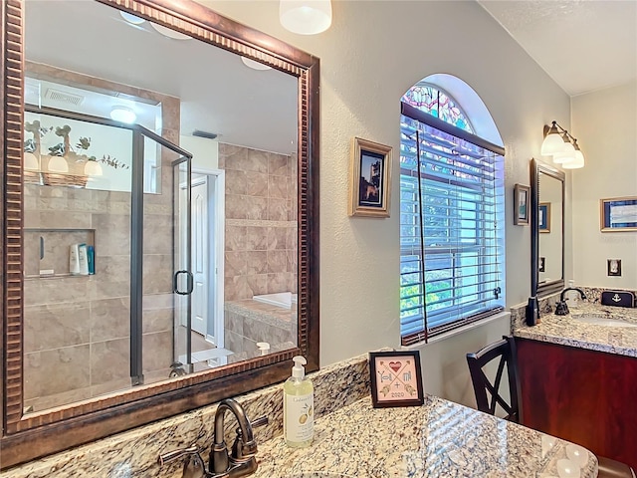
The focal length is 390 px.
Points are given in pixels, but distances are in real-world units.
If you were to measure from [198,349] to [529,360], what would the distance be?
1980 mm

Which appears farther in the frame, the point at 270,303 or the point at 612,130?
the point at 612,130

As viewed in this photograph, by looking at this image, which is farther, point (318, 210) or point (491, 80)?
point (491, 80)

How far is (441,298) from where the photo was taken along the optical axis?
6.14 feet

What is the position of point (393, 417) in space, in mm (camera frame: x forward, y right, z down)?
(1143, 220, 522)

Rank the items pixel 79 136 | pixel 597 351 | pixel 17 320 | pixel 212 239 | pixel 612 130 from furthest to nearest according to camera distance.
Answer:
1. pixel 612 130
2. pixel 597 351
3. pixel 212 239
4. pixel 79 136
5. pixel 17 320

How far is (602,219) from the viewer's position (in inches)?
122

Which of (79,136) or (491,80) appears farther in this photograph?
(491,80)

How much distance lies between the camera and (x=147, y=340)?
38.7 inches

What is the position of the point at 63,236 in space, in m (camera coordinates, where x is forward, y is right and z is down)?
(0.82, -0.54, -0.01)

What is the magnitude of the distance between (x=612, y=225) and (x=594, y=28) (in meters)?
1.56

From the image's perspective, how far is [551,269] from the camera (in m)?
2.84

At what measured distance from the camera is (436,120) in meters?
1.77

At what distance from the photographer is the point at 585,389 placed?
2.03 meters

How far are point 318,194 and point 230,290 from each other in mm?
379

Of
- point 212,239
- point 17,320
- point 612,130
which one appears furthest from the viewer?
point 612,130

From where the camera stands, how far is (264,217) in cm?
113

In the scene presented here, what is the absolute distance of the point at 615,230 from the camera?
3014mm

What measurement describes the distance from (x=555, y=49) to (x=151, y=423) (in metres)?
2.90

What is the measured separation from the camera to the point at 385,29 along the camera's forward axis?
55.7 inches

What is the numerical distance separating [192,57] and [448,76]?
1280mm

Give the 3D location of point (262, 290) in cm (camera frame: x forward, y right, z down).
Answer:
(115, -17, 15)

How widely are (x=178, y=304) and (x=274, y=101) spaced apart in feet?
2.07
